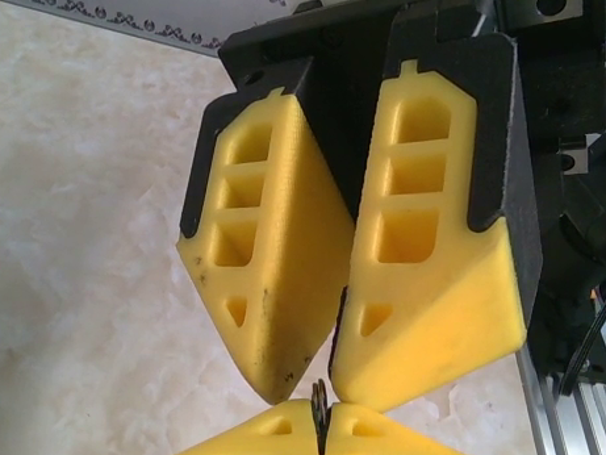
Relative to point (x=604, y=234), point (x=166, y=159) is further back by 0.087 meters.
The camera is separated from point (x=564, y=257) by 0.416 meters.
Of point (x=351, y=11) and point (x=40, y=117), the one sitting further away is point (x=40, y=117).
